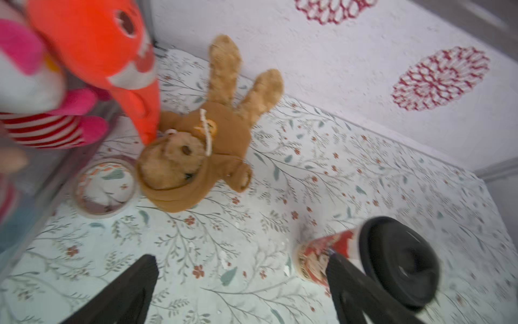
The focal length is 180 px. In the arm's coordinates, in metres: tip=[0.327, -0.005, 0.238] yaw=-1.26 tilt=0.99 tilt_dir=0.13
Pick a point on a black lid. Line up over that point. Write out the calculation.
Black lid: pixel (400, 261)
Going straight down, the gripper lands at: (208, 265)
Error right in the picture ≈ 0.180 m
Error up in the picture ≈ 0.002 m
Picture right, in the arm's axes = (cos(yaw), sin(yaw)) = (cos(-1.26), sin(-1.26)) = (0.306, -0.952)
Picture up, in the arm's axes = (-sin(yaw), cos(yaw)) = (0.952, 0.306)
Move = error right × picture right + error up × picture up = 0.180 × (0.306, -0.952) + 0.002 × (0.952, 0.306) = (0.057, -0.171) m
Target = tip + move = (0.327, -0.005) + (0.057, -0.171) = (0.384, -0.176) m
Length of the move = √(0.057² + (-0.171)²) = 0.180 m
Lined up already (within 0.02 m)? 0.180 ≥ 0.02, so no
